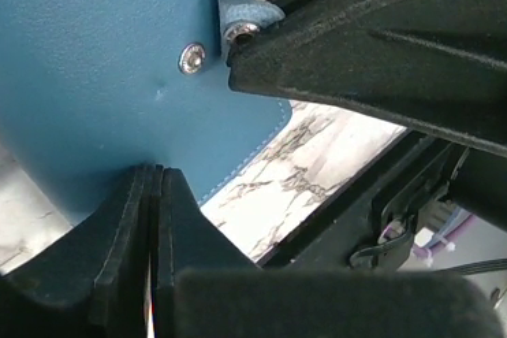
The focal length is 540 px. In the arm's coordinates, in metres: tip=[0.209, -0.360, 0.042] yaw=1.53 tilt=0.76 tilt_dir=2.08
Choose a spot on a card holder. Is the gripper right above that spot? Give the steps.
Card holder: at (62, 3)
Where the gripper would land: (97, 136)
Error right in the image ≈ -0.022 m
Error up in the image ≈ 0.055 m
Image right, in the arm's axes = (cos(yaw), sin(yaw)) = (cos(1.53), sin(1.53)) = (0.041, 0.999)
Image up, in the arm's axes = (-sin(yaw), cos(yaw)) = (-0.999, 0.041)
Move = error right * image right + error up * image up = -0.022 * (0.041, 0.999) + 0.055 * (-0.999, 0.041) = (-0.056, -0.020) m
Target = tip + move = (0.209, -0.360) + (-0.056, -0.020) = (0.153, -0.380) m
Distance to move = sqrt((-0.056)^2 + (-0.020)^2) = 0.059 m
Lined up (within 0.02 m)? 0.059 >= 0.02, so no
